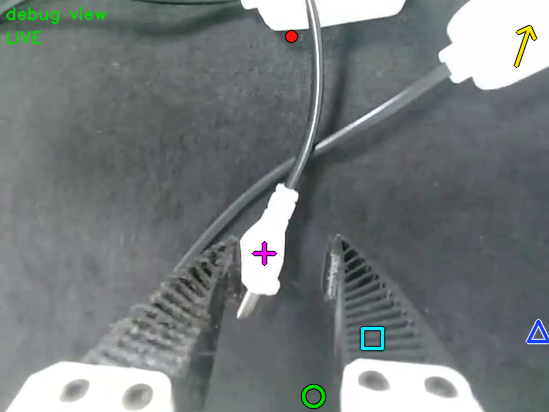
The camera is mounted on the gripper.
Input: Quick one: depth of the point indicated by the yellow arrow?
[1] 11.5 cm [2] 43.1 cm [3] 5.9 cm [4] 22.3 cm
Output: 1
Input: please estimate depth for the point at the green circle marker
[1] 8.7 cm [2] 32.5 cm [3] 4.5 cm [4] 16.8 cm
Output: 4
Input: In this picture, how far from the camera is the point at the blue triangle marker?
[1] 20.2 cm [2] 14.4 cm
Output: 2
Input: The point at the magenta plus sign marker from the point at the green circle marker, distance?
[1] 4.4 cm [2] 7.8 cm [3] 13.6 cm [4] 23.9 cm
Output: 2
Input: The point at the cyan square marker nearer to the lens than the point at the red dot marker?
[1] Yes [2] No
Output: 1
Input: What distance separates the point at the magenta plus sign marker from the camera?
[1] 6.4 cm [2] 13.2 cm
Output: 2
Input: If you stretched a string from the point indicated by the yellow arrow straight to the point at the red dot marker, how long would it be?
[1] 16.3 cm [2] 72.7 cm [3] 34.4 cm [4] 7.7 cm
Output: 4
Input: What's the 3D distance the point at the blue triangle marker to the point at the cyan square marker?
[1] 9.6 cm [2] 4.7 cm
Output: 1
